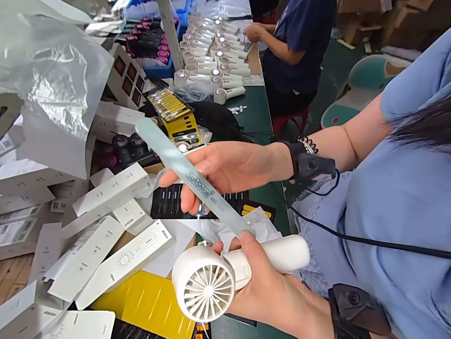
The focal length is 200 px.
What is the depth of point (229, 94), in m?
0.883
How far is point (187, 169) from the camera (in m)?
0.207
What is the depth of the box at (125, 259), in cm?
50.3
